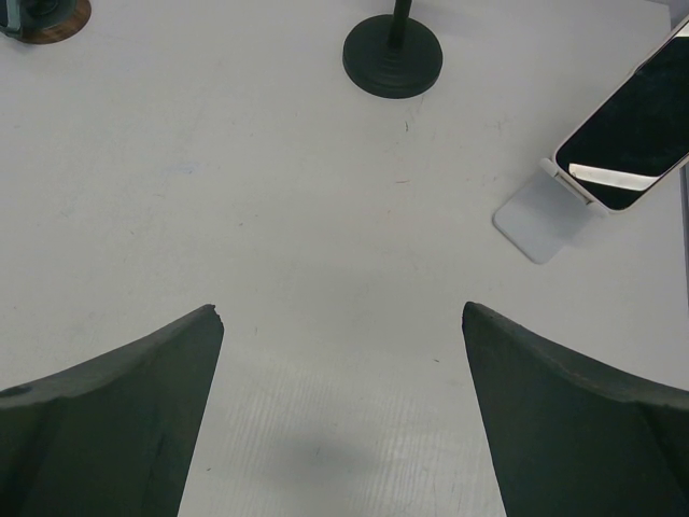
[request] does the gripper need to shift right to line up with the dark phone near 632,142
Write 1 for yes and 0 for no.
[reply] 1
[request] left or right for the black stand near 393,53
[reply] Right
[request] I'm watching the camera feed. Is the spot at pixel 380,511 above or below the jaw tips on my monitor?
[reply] Below
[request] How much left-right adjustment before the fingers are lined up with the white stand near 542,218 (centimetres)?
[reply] 19.0 cm right
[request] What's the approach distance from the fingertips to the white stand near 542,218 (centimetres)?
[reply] 20.9 cm
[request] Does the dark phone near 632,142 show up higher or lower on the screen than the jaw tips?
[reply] Higher
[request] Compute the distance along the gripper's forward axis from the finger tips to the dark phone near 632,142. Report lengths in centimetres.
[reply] 19.1 cm
